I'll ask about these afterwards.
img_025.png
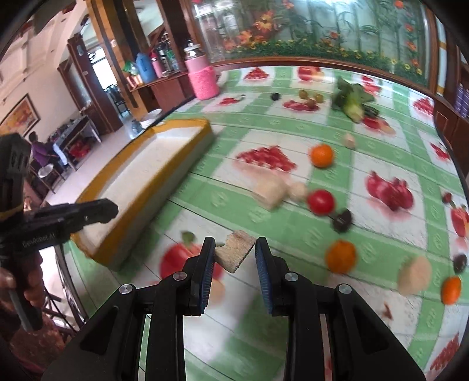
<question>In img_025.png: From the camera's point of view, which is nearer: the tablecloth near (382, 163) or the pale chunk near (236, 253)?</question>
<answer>The pale chunk</answer>
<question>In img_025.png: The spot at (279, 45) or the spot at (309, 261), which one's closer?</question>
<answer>The spot at (309, 261)</answer>
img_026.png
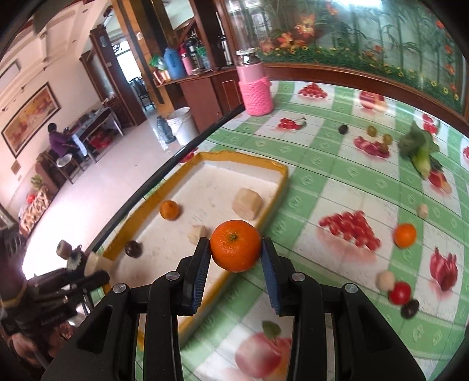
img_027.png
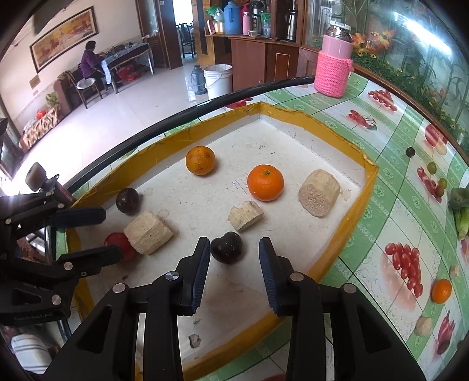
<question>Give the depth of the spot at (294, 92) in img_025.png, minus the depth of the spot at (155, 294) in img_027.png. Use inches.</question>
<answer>14 inches</answer>
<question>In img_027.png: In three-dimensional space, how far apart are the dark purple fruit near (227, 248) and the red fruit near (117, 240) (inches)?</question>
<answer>4 inches</answer>
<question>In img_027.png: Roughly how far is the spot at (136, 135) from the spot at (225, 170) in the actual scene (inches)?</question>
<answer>7 inches</answer>
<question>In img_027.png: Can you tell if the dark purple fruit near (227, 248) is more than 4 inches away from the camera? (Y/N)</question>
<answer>Y</answer>
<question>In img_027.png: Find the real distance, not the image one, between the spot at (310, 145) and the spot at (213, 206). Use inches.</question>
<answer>6 inches</answer>
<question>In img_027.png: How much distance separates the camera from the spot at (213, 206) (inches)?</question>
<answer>7 inches</answer>
